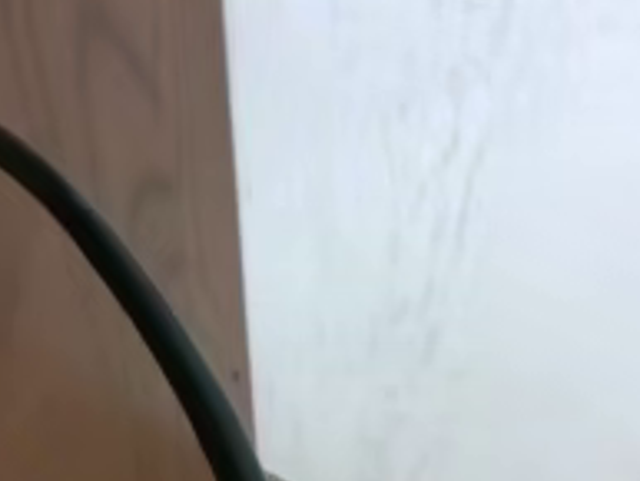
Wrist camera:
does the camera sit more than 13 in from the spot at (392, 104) yep
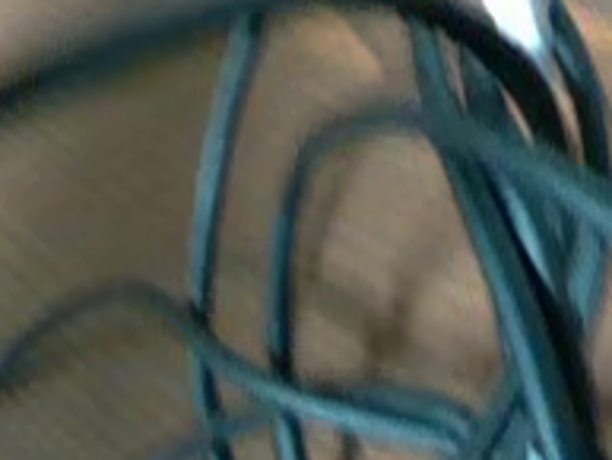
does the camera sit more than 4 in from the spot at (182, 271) yep
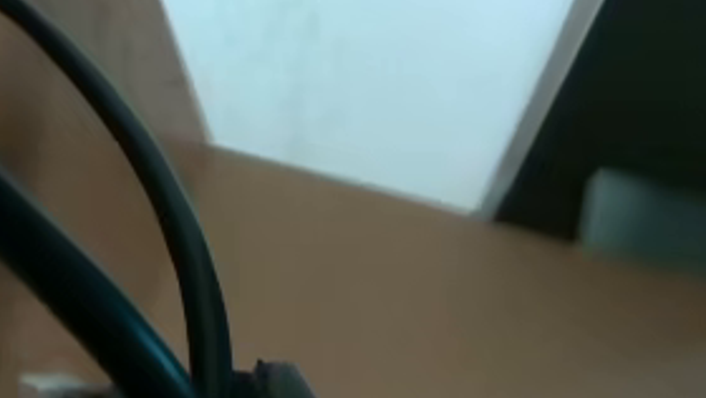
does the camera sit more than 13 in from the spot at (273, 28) yep
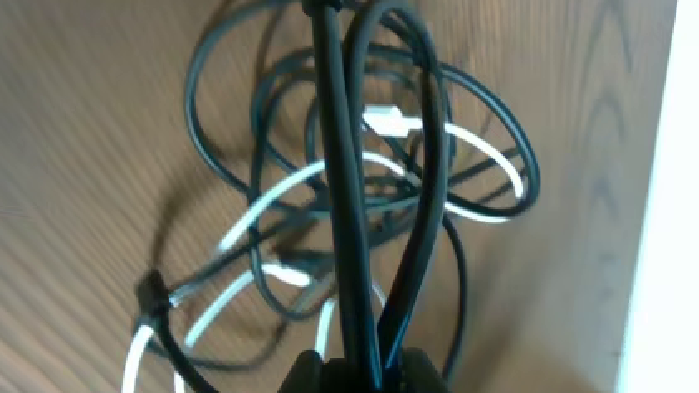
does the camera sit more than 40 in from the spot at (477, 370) nope
